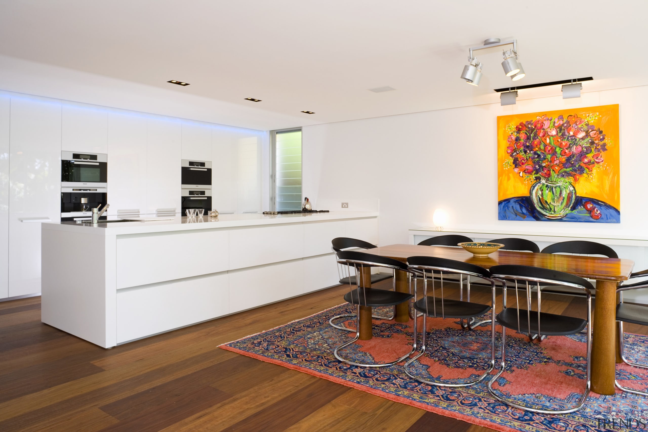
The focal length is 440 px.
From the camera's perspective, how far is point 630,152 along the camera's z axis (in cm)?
503

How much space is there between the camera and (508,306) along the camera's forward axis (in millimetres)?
4938

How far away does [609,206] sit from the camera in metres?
5.15

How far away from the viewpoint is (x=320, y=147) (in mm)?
7656

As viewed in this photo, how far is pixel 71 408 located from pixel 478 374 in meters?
2.55

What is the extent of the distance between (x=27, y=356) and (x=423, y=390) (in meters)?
2.96

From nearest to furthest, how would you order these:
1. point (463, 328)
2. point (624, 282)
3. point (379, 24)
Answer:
1. point (379, 24)
2. point (463, 328)
3. point (624, 282)

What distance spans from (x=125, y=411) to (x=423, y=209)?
497 cm

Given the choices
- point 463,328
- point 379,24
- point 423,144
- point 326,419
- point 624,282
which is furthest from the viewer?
point 423,144

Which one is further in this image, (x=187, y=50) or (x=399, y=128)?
(x=399, y=128)

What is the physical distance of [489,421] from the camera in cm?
236

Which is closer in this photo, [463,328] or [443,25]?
[443,25]

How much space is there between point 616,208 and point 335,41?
393 centimetres

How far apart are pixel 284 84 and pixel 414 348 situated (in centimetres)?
309

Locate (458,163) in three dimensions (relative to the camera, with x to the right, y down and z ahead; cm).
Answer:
(190, -75, 617)

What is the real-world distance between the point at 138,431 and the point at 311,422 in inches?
35.5

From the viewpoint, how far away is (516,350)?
3482 mm

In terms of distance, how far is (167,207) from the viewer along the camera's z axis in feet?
21.7

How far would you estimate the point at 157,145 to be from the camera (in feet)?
21.2

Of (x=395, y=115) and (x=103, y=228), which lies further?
(x=395, y=115)

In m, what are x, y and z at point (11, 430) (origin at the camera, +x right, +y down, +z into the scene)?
(-1.63, 1.12, 2.28)

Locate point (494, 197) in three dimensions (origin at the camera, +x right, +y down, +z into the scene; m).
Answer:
(2.31, -0.25, 5.92)

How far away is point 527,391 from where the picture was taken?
2734 millimetres
